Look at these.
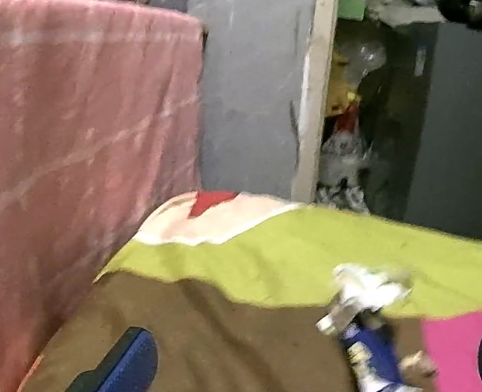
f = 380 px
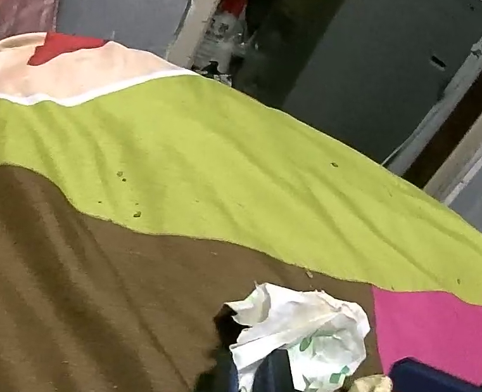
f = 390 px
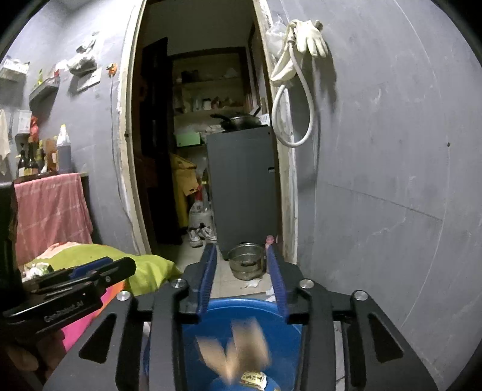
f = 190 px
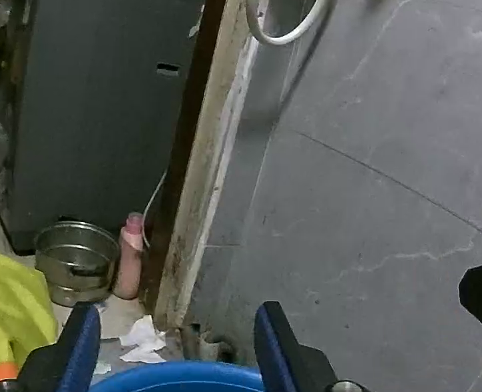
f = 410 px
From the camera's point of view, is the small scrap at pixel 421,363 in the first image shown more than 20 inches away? no
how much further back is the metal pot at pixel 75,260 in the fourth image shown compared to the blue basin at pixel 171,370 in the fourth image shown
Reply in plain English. From the camera, the metal pot at pixel 75,260 in the fourth image shown is more distant than the blue basin at pixel 171,370 in the fourth image shown by 25.4 inches.
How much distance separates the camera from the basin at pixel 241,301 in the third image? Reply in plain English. The camera is separated from the basin at pixel 241,301 in the third image by 13.2 inches.
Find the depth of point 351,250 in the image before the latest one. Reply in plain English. Point 351,250 in the image before the latest one is at a depth of 20.6 inches.
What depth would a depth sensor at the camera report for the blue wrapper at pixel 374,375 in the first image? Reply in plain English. Looking through the camera, the blue wrapper at pixel 374,375 in the first image is about 7.5 inches away.
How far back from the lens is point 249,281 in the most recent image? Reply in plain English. The camera is separated from point 249,281 in the most recent image by 36.0 inches.
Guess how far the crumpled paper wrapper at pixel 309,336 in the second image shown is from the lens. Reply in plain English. Measured from the camera, the crumpled paper wrapper at pixel 309,336 in the second image shown is 5.1 inches away.
